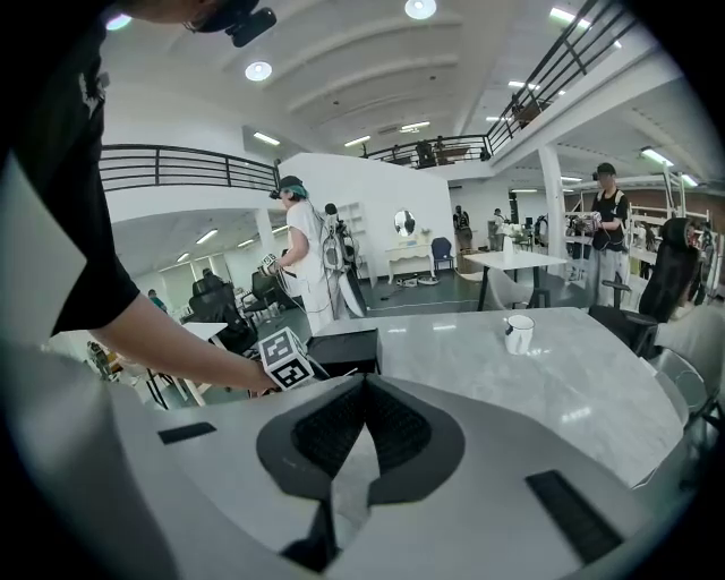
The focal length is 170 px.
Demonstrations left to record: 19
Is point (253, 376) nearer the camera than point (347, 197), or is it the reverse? Closer: point (253, 376)
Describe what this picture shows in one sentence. A fisheye view from a gripper shows a large, bright indoor space with a marble-look table, a person's arm reaching in from the left, and several people standing among furniture in the background.
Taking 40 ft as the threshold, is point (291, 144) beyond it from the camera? No.
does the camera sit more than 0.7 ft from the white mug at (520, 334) Yes.
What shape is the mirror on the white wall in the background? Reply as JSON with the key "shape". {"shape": "oval"}
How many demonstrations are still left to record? There are 19 demonstrations left to record.
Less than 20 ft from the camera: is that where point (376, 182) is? Yes.
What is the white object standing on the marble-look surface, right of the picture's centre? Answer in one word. Mug
